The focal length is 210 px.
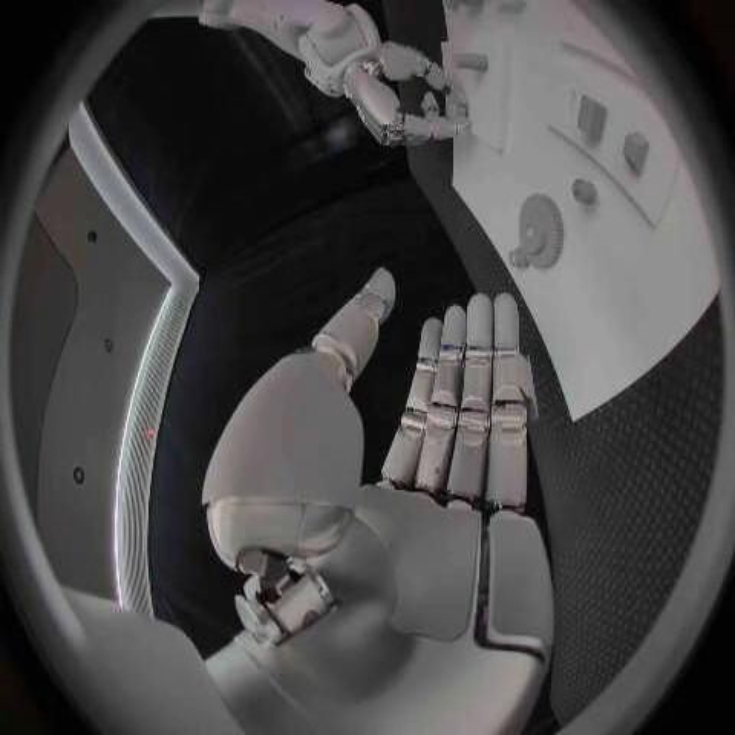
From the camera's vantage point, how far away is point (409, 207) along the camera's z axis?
1.111 metres

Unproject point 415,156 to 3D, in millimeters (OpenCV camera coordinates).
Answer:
(114, -434, 431)

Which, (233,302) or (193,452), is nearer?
(193,452)

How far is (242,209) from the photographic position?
1.207 m

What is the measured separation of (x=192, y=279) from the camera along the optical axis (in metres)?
1.473

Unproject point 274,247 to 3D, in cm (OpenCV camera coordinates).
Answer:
(-68.7, -69.4, 132.4)

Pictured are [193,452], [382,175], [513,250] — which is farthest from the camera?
[382,175]

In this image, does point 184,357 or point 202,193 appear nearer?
point 202,193

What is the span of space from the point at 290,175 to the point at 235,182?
39.4 centimetres

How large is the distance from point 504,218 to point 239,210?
1706 mm

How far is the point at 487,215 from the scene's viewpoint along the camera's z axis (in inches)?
9.00

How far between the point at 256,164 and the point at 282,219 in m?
0.398

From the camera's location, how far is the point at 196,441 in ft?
3.168

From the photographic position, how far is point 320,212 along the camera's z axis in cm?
131.9

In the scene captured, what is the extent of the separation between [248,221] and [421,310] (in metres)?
1.400

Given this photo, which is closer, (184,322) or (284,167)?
(284,167)

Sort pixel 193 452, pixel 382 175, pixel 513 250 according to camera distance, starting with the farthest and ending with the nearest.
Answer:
pixel 382 175
pixel 193 452
pixel 513 250

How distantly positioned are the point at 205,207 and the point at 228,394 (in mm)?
1153

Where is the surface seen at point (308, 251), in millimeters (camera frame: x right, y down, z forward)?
(-384, -573, 1189)

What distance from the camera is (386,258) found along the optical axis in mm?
1011

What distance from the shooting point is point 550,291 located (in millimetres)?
157

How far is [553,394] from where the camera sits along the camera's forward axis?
7.26 inches

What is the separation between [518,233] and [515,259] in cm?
2.6
